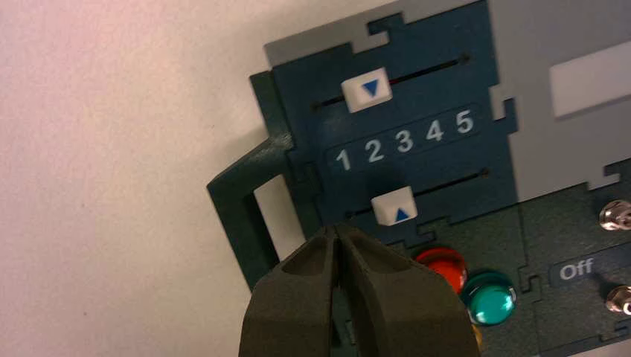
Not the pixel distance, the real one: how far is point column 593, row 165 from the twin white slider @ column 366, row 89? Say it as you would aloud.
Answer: One hundred twenty-six millimetres.
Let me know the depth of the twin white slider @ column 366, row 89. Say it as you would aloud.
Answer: One hundred thirty millimetres.
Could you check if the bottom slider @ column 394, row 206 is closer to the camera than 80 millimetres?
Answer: No.
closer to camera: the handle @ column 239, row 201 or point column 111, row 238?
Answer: The handle @ column 239, row 201.
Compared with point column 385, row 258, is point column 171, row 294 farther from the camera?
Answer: Yes.
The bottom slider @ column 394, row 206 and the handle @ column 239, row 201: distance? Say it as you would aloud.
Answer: Seventy-three millimetres.
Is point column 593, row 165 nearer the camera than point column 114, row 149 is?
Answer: Yes.
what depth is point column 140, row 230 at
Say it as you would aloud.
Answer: Two hundred forty-six millimetres.
